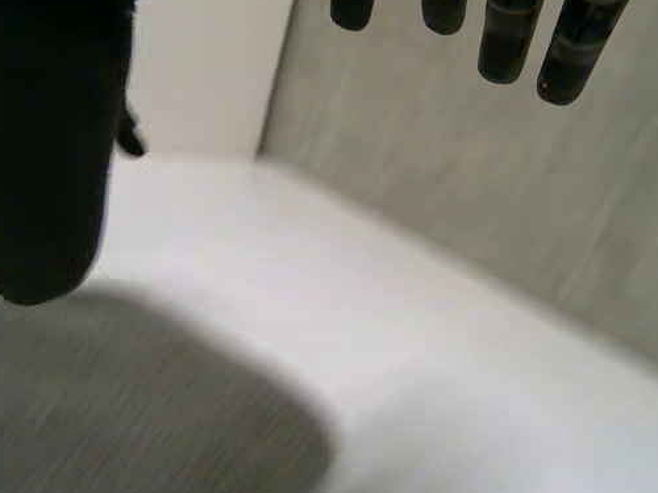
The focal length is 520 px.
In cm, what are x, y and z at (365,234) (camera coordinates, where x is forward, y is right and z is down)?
(69.6, 4.9, -1.6)

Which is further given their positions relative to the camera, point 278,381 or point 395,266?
point 395,266

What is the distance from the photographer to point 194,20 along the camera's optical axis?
735 millimetres

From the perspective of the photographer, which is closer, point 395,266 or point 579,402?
point 579,402

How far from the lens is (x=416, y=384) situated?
40.3 cm

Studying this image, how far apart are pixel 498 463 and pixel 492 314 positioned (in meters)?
0.245

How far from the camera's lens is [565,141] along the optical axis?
23.67 inches

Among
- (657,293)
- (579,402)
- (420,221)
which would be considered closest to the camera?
(579,402)

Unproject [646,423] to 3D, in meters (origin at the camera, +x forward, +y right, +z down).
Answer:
(0.448, 0.277, 0.155)

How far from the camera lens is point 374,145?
0.784 meters

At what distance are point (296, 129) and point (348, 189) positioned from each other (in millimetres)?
153

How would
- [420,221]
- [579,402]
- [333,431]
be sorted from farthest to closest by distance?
[420,221], [579,402], [333,431]

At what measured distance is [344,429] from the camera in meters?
0.337

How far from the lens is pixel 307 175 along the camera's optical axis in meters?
0.879

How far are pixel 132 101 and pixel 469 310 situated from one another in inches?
21.01

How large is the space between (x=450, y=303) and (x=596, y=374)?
15.7cm

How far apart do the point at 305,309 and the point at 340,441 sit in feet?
0.503

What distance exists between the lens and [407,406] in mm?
374

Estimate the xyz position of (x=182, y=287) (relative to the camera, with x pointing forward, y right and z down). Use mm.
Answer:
(439, -123, 34)

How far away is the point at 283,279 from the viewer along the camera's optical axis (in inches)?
19.88

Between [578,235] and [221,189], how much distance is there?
45.2 cm

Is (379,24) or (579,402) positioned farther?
(379,24)

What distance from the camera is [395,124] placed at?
754 mm
